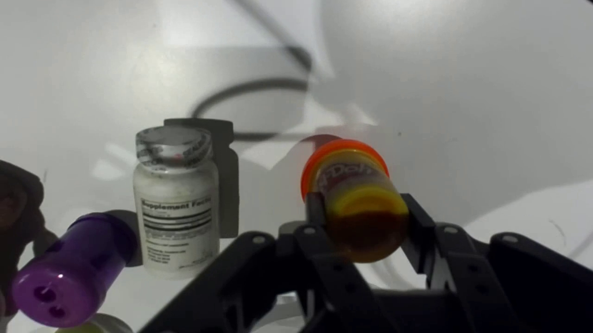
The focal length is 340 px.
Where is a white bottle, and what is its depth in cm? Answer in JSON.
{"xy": [176, 172], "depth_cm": 17.9}
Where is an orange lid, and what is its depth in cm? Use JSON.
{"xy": [343, 144], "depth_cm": 19.5}
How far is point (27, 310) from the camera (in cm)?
18.6
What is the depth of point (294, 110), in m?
0.211
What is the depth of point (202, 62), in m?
0.198
